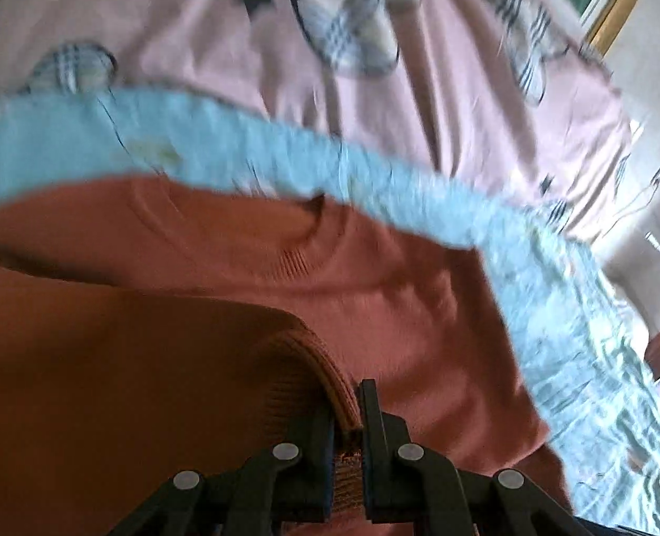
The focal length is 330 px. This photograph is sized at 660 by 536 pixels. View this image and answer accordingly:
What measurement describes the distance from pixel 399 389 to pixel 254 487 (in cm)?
16.5

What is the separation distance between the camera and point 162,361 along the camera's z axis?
0.410 ft

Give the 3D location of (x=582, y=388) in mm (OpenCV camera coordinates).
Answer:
(317, 143, 296)

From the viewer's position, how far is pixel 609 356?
394mm

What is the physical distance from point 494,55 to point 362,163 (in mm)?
266

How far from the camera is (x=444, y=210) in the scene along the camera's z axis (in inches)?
16.24

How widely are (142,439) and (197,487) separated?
71mm

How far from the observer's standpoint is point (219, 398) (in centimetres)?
11.7

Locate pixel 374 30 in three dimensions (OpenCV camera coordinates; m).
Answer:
(0.045, -0.271, 0.292)

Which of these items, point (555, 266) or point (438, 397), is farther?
point (555, 266)

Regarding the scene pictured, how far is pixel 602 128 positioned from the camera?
466 millimetres

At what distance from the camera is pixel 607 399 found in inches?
11.97

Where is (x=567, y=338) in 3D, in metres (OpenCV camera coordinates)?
(0.331, 0.090, 0.358)

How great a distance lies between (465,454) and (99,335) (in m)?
0.23

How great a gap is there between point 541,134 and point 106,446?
655 mm

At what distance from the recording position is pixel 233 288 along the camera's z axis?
194 mm

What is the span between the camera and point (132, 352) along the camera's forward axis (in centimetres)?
12.5

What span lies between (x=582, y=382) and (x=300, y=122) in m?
0.49

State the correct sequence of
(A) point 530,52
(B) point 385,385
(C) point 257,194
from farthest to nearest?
(A) point 530,52 > (C) point 257,194 > (B) point 385,385

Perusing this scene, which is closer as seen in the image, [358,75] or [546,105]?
[358,75]

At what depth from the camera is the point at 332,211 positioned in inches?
11.38

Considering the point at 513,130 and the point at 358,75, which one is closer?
the point at 358,75

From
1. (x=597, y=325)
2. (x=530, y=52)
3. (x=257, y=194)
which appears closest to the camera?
(x=257, y=194)
